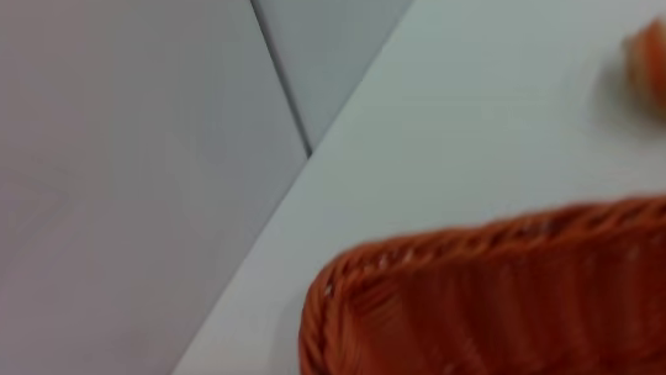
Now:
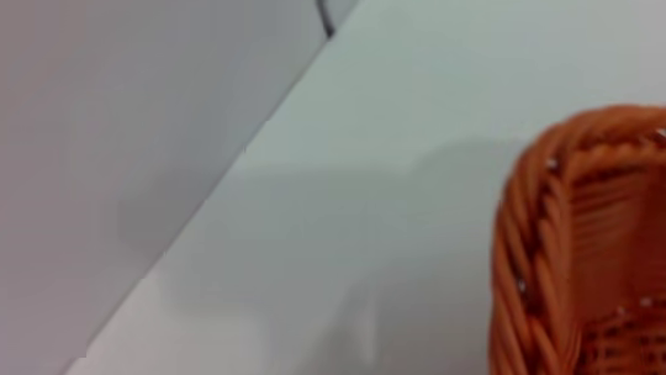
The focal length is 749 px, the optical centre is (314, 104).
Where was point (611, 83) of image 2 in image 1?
[513, 182]
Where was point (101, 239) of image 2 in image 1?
[165, 295]
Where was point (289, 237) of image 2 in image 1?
[293, 301]
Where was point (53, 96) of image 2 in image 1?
[151, 182]
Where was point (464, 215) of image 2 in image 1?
hidden
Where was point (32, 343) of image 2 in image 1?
[117, 371]
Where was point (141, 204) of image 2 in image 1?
[190, 272]
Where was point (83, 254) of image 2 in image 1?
[153, 304]
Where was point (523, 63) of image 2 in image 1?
[453, 171]
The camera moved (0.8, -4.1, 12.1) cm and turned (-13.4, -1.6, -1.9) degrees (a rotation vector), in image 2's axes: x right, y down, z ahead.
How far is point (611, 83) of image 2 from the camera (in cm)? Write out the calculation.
Match in image 1: (513, 182)
Lens distortion: small
With the camera's turn undone = (513, 182) rotated by (13.4, 1.6, 1.9) degrees = (536, 13)
Parallax in x = 536 - 611 = -75 px
Pixels from centre = 536 - 314 = 222 px
Depth = (focal length * move right - pixels from centre * move ahead) / parallax = (749 * 0.8 - 222 * 12.1) / (-75) = (599.2 - 2686.2) / (-75) = -2087 / (-75) = 27.8 cm
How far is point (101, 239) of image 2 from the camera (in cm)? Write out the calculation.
Match in image 1: (165, 295)
Lens distortion: small
With the camera's turn undone = (165, 295) rotated by (13.4, 1.6, 1.9) degrees = (188, 111)
Parallax in y = 111 - 239 = -128 px
Pixels from centre = 111 - 104 = 7 px
Depth = (focal length * move down - pixels from centre * move ahead) / parallax = (749 * (-4.1) - 7 * 12.1) / (-128) = (-3070.9 - 84.7) / (-128) = -3155.6 / (-128) = 24.7 cm
